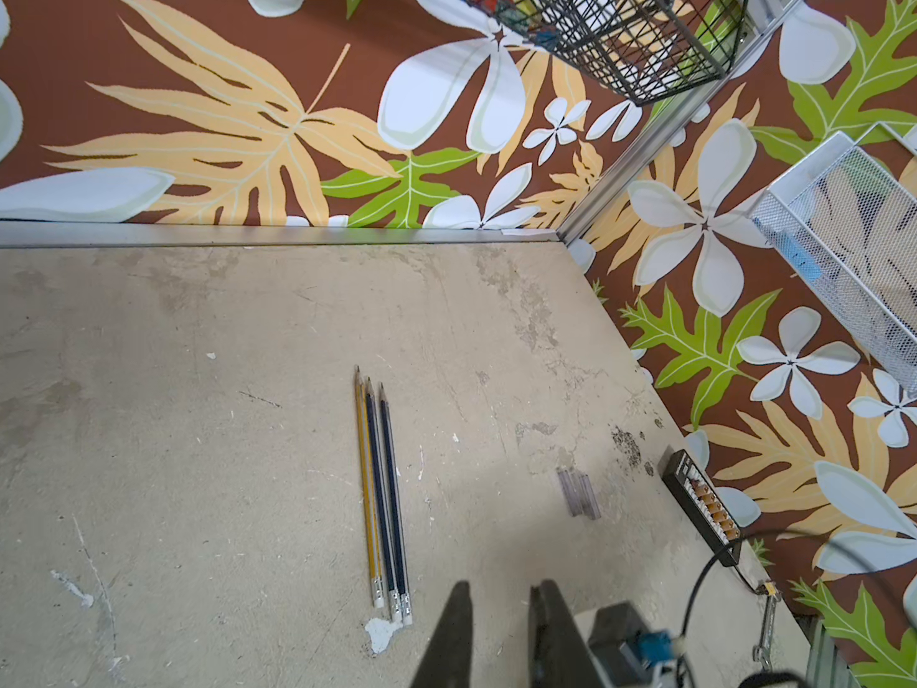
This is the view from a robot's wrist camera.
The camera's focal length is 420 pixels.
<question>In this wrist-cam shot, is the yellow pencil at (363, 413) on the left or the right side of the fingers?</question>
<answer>For the yellow pencil at (363, 413), it's left.</answer>
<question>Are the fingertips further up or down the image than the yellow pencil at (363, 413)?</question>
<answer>The fingertips are further down in the image.</answer>
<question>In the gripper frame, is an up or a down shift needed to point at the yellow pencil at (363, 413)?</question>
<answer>The gripper should go down.</answer>
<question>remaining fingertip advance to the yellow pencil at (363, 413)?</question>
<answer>24.7 cm forward.</answer>
